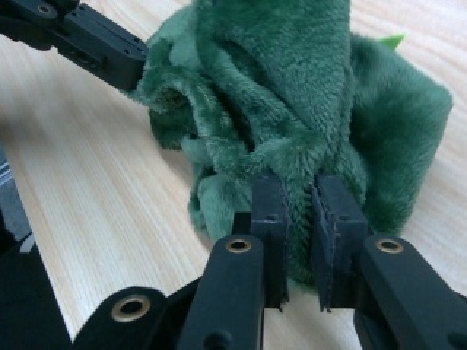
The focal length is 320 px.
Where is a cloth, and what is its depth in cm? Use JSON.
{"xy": [279, 94], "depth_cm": 10.0}
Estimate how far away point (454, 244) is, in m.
0.13
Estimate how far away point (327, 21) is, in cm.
9.2
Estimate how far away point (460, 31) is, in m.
0.20
